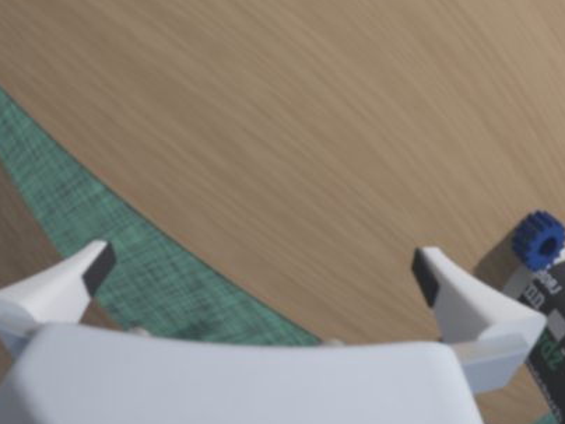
pixel (167, 3) or the gear near (534, 235) farther away	The gear near (534, 235)
viewer distance to pixel (265, 290)	17.4 cm
viewer distance to pixel (200, 171)	14.7 cm
pixel (434, 94) vs pixel (340, 253) closest	Pixel (434, 94)
pixel (167, 3) to the gear near (534, 235) dist	20.5 cm
pixel (434, 94) to pixel (200, 171) dist	10.8 cm
pixel (488, 228) distance from lens	15.6 cm
